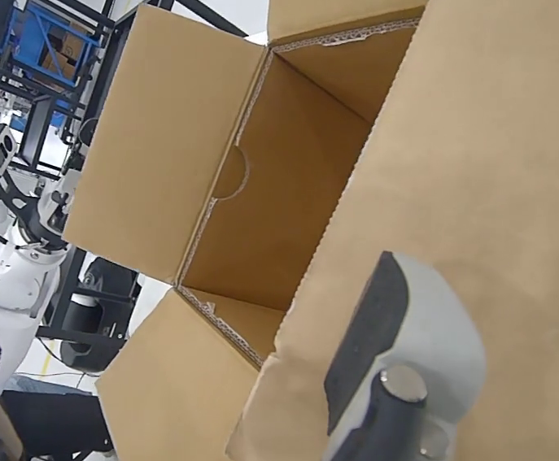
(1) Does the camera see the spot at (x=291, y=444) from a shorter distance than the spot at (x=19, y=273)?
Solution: Yes
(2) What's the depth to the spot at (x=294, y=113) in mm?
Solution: 381 millimetres
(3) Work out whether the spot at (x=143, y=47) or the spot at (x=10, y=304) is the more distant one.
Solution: The spot at (x=10, y=304)
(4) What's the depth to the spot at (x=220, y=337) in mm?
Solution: 285 millimetres
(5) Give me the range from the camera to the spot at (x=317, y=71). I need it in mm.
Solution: 365 millimetres
